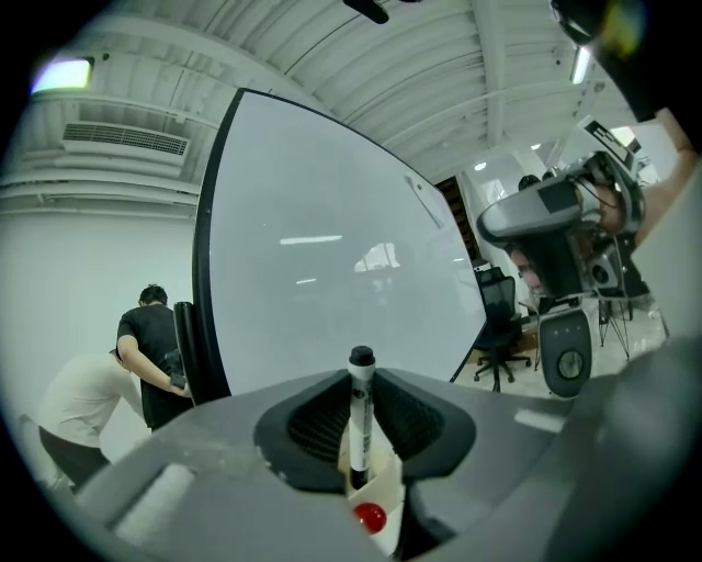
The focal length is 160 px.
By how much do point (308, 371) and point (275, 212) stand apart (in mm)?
225

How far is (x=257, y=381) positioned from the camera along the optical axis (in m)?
0.148

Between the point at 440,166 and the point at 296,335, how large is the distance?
2.804 meters

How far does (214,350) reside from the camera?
0.128m

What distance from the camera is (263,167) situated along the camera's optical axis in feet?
0.731

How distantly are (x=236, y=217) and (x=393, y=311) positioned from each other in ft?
1.007

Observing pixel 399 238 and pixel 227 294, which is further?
pixel 399 238

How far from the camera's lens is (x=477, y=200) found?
1.985 metres

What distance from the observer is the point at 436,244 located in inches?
23.20

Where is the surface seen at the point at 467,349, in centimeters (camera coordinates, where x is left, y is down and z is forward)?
(-44.3, 26.6, 54.6)

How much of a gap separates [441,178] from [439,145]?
551 millimetres

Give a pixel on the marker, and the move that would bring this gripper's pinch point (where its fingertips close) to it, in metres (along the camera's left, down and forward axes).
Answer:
[360, 423], offset (0.004, 0.051, -0.010)

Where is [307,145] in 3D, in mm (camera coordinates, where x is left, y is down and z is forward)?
(106, -309, 305)

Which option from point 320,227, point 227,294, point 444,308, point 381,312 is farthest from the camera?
point 444,308

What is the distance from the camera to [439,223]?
27.69 inches

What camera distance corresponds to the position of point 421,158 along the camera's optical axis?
1874 millimetres

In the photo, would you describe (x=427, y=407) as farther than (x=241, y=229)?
No

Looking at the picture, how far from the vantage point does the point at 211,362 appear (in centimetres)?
12.2
